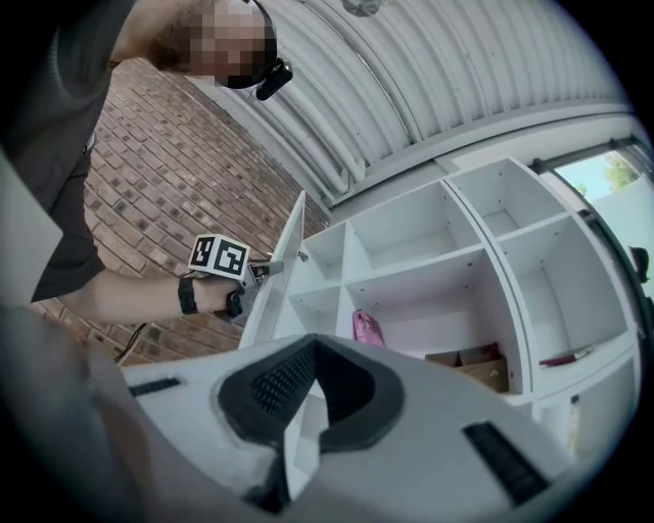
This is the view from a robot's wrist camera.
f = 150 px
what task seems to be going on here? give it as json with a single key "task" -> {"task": "opening or closing a cabinet door with a hand-held device"}
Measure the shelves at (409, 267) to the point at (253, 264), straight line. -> ~14.4in
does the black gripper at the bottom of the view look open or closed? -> can't tell for sure
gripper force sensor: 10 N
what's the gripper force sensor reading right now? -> 10 N
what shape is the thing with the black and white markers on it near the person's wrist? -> roughly a cube
